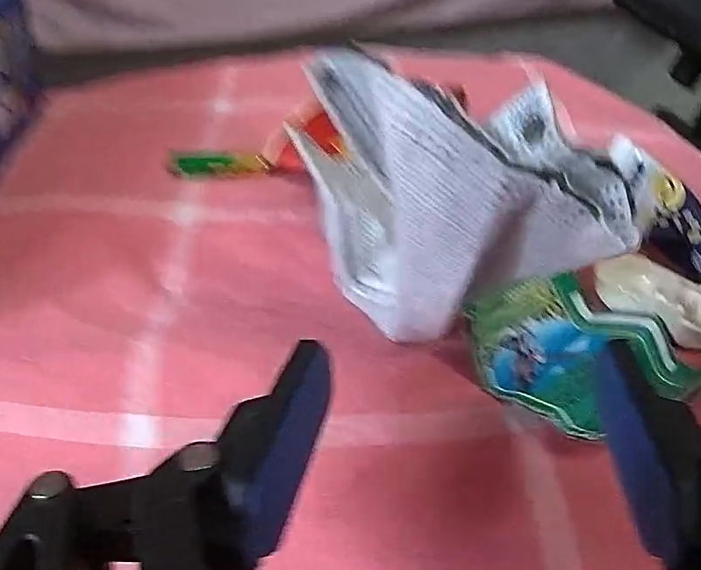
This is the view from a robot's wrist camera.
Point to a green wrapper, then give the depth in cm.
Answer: (542,359), 15.7 cm
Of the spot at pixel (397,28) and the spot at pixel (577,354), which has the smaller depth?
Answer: spot at pixel (577,354)
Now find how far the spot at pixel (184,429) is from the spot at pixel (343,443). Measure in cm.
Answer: 4.4
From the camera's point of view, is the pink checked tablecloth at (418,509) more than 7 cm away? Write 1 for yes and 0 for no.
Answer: 1
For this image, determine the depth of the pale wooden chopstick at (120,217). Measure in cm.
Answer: can't see any pale wooden chopstick
